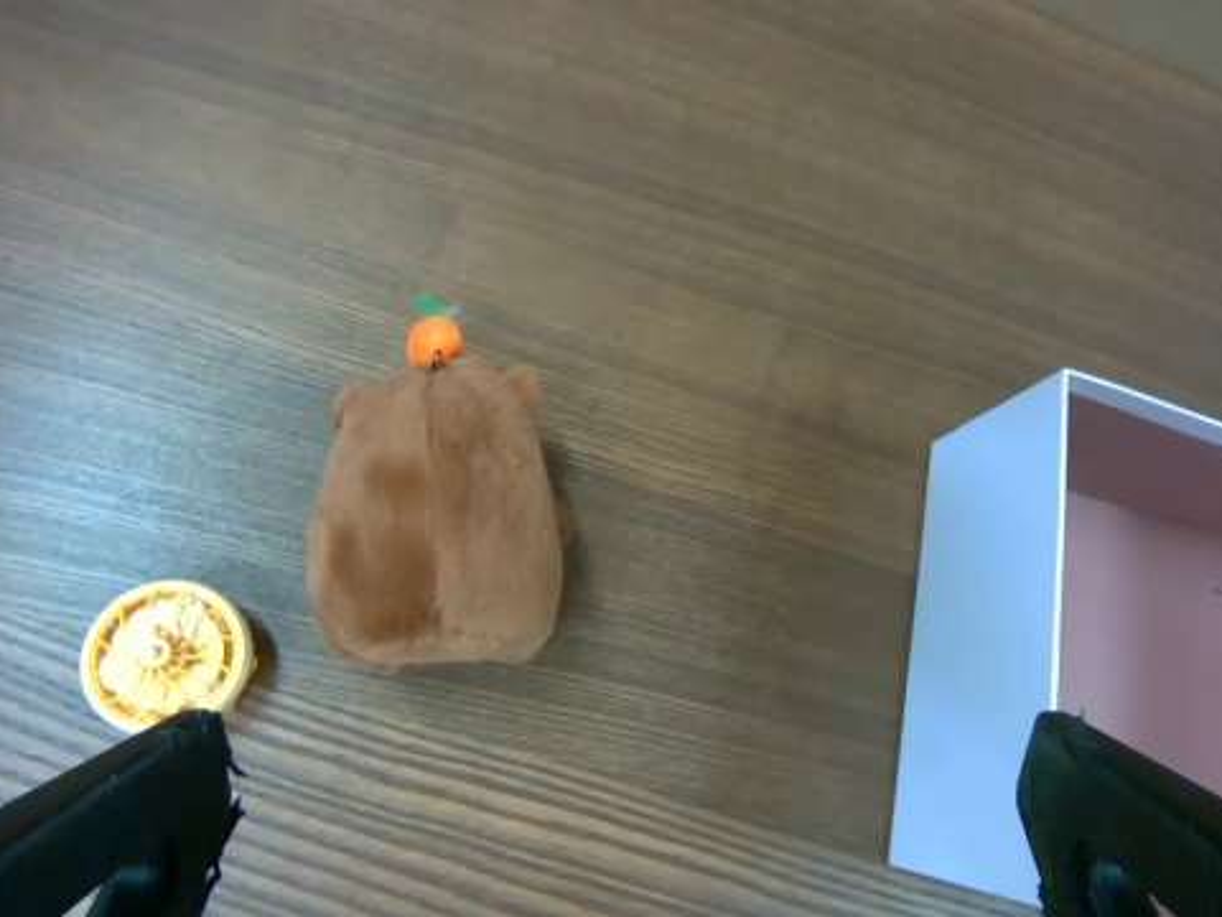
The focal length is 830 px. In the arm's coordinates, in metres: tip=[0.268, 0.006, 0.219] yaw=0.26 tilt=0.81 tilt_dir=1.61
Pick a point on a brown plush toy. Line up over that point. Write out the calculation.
Brown plush toy: pixel (439, 520)
Spot straight below the gripper: (486, 747)
Offset right in the image ≈ -0.024 m
Offset up in the image ≈ 0.065 m
Image right, in the arm's axes = (cos(yaw), sin(yaw)) = (cos(0.26), sin(0.26)) = (0.966, 0.257)
Image up, in the arm's axes = (-sin(yaw), cos(yaw)) = (-0.257, 0.966)
Move = offset right · image right + offset up · image up = -0.024 · (0.966, 0.257) + 0.065 · (-0.257, 0.966) = (-0.040, 0.057) m
Goal = tip + move = (0.268, 0.006) + (-0.040, 0.057) = (0.228, 0.063) m
Distance to move = √((-0.040)² + 0.057²) = 0.070 m
Already lined up (within 0.02 m)? 0.070 ≥ 0.02, so no
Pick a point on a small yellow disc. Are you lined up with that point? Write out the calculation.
Small yellow disc: pixel (169, 655)
Spot straight below the gripper: (486, 747)
Offset right in the image ≈ -0.108 m
Offset up in the image ≈ 0.028 m
Image right, in the arm's axes = (cos(yaw), sin(yaw)) = (cos(0.26), sin(0.26)) = (0.966, 0.257)
Image up, in the arm's axes = (-sin(yaw), cos(yaw)) = (-0.257, 0.966)
Move = offset right · image right + offset up · image up = -0.108 · (0.966, 0.257) + 0.028 · (-0.257, 0.966) = (-0.112, -0.001) m
Goal = tip + move = (0.268, 0.006) + (-0.112, -0.001) = (0.156, 0.005) m
Distance to move = √((-0.112)² + (-0.001)²) = 0.112 m
Lined up (within 0.02 m)? 0.112 ≥ 0.02, so no
